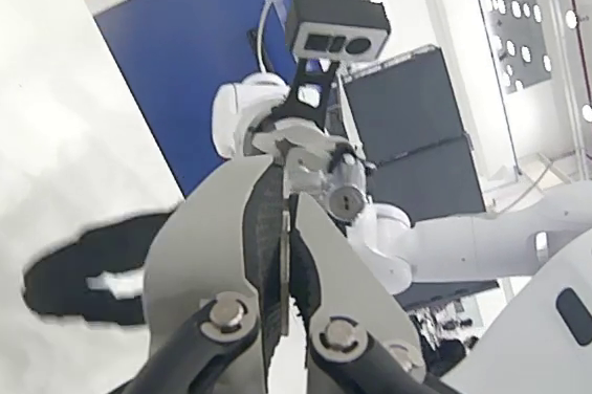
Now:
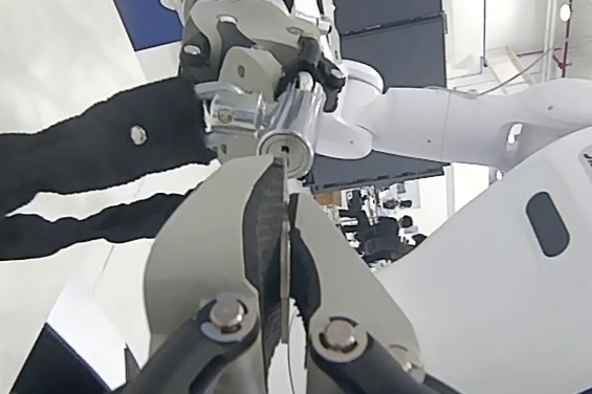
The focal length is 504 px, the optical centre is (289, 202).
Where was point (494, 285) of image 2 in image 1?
[539, 381]
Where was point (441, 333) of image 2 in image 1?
out of view
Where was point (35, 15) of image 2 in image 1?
[112, 193]
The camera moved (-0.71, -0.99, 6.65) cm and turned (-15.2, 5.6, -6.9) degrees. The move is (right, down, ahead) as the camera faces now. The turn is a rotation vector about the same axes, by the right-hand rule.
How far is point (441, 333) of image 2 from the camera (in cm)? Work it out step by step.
In image 1: out of view, so can't triangulate
Depth: about 41.7 cm
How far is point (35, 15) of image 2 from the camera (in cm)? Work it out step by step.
In image 1: (112, 193)
Lens distortion: too large to triangulate
Depth: about 46.6 cm
